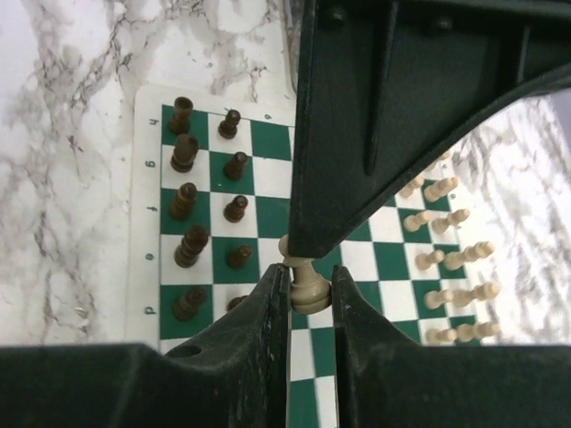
**Question:** Left of the end effector or right of it, where's the pawn at 228,126?
**Answer:** The pawn at 228,126? left.

**Question:** The gripper tips — how far from the board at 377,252?
**Answer:** The fingertips are 22.9 cm from the board.

**Question:** what depth is the pawn at 228,126 at
**Answer:** Roughly 33.2 cm from the viewpoint.

